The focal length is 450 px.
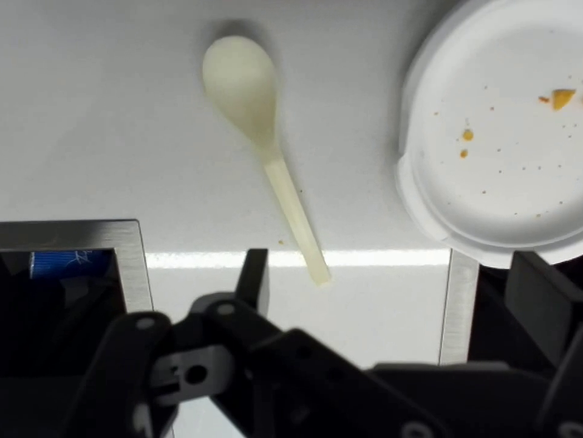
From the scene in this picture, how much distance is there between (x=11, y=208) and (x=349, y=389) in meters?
0.247

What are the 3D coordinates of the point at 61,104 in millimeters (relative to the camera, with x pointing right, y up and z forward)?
(-120, 60, 236)

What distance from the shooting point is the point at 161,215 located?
256mm

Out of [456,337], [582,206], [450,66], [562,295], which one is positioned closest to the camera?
[562,295]

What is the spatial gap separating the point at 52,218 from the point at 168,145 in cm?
8.3

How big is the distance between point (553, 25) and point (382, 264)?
15.0 cm

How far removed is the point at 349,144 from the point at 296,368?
0.169 meters

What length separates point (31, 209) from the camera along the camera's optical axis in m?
0.257

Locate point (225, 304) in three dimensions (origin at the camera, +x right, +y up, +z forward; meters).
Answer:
(-0.017, -0.022, 0.118)

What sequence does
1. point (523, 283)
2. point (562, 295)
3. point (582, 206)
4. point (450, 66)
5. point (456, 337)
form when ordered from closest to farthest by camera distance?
1. point (562, 295)
2. point (523, 283)
3. point (450, 66)
4. point (582, 206)
5. point (456, 337)

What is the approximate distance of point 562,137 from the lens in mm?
232

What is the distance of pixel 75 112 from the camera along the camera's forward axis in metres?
0.237

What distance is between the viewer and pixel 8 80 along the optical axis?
233mm

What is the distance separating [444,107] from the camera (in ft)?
0.752

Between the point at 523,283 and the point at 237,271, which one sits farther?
the point at 237,271

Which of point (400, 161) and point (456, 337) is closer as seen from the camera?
point (400, 161)

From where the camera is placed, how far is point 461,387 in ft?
0.294

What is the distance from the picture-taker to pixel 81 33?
0.733 ft

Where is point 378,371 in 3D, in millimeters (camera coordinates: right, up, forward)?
(19, -33, 97)

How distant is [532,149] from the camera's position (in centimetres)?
23.4

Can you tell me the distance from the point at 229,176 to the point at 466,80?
0.134 m

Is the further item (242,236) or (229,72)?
(242,236)

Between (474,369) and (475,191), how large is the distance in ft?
0.543
